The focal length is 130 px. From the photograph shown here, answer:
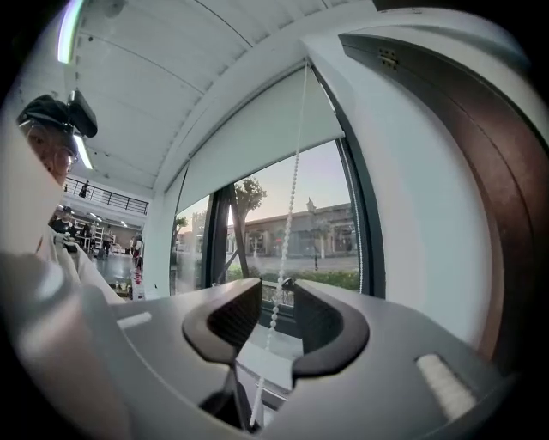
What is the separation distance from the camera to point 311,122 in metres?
0.460

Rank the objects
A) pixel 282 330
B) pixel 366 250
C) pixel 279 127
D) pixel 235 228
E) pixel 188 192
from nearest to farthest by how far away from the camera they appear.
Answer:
pixel 366 250 < pixel 282 330 < pixel 279 127 < pixel 235 228 < pixel 188 192

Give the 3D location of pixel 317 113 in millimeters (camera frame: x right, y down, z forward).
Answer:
(167, -440, 454)

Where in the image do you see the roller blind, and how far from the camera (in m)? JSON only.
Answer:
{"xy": [256, 145], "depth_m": 0.627}

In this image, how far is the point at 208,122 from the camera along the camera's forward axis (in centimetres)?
111.7

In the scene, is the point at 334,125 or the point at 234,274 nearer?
the point at 334,125

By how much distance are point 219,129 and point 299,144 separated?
3.742 ft

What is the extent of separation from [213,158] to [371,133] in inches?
41.93

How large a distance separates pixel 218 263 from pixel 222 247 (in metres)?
0.101

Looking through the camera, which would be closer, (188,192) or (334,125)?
(334,125)

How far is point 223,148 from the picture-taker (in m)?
0.882

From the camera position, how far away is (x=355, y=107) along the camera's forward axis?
377 millimetres

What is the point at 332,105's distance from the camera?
43.0 centimetres

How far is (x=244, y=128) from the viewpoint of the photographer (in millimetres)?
774

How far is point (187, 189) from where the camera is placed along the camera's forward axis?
3.797 feet

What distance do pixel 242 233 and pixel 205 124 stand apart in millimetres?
1336

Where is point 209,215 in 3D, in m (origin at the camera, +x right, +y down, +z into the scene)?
(-0.461, -0.013, 0.808)

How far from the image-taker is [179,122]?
1245 millimetres
